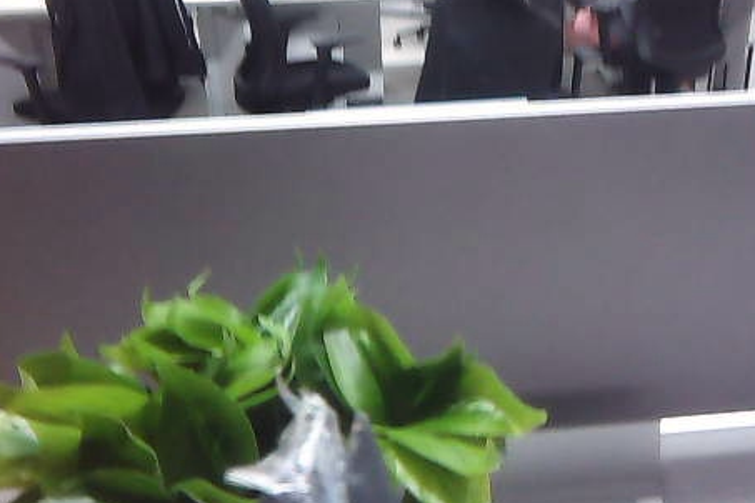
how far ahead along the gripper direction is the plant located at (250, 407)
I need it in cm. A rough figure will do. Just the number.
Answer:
18
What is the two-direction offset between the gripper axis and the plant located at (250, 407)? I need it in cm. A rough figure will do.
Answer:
left by 7, then down by 20
